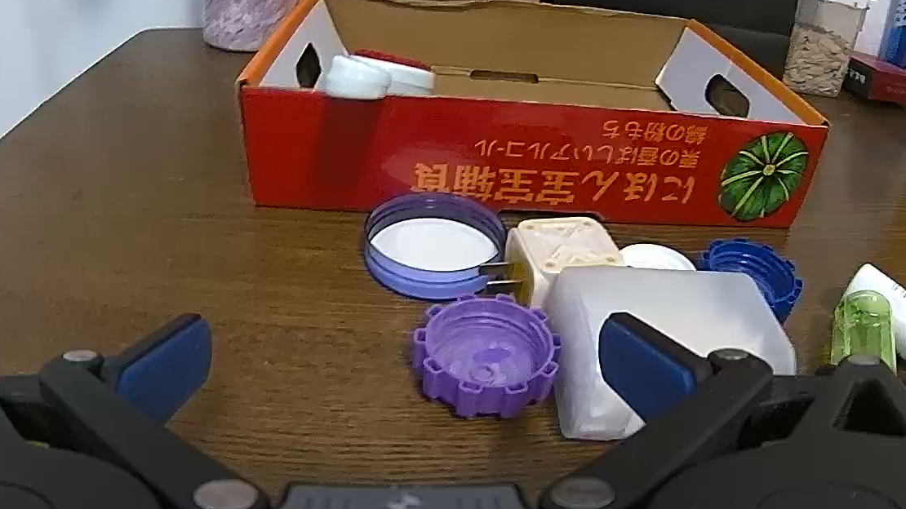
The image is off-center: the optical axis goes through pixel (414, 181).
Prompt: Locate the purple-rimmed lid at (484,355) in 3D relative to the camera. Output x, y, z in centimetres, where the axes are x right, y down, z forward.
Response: (2.8, 6.8, 21.4)

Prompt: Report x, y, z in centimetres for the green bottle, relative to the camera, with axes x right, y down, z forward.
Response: (20.3, 6.9, 21.1)

